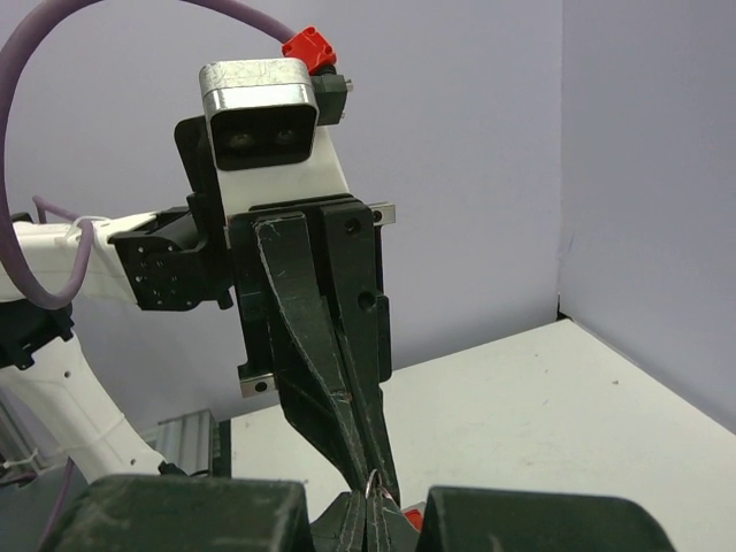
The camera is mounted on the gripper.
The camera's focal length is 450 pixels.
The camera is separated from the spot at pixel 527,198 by 32.6 inches.
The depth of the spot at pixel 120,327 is 28.9 inches.
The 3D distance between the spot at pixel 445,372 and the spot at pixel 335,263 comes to 25.4 inches.
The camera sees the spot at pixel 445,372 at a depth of 30.8 inches.
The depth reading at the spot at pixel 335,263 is 7.0 inches.
